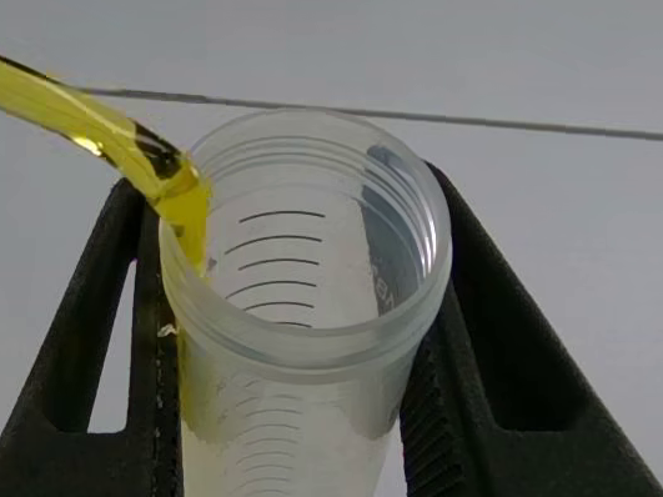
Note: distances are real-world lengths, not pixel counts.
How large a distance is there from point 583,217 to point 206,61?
0.200 metres

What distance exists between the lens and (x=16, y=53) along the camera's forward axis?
14.94 inches

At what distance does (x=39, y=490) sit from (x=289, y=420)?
4.5 centimetres

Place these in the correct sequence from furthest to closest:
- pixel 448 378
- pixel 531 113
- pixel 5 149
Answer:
pixel 531 113, pixel 5 149, pixel 448 378

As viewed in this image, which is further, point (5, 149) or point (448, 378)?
point (5, 149)

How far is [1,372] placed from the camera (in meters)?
0.316

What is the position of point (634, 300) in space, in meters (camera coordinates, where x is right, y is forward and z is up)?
(0.139, 0.404, -0.024)

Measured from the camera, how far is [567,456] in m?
0.110

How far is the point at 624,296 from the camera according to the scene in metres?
0.404

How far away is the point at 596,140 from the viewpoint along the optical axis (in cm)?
43.6

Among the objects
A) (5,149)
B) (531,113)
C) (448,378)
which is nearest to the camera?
(448,378)

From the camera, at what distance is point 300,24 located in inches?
16.77

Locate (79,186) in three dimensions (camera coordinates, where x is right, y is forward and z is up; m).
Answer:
(-0.115, 0.358, 0.028)

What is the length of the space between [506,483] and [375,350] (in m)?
0.028

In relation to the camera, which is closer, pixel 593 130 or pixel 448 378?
pixel 448 378

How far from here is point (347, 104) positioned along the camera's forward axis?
412 millimetres

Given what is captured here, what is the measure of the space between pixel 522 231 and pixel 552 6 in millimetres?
145

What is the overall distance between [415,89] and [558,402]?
321mm

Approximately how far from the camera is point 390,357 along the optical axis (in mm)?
125

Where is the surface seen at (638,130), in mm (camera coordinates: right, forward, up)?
(156, 445, 62)

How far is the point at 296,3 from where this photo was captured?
0.432m

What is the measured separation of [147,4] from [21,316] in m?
0.180
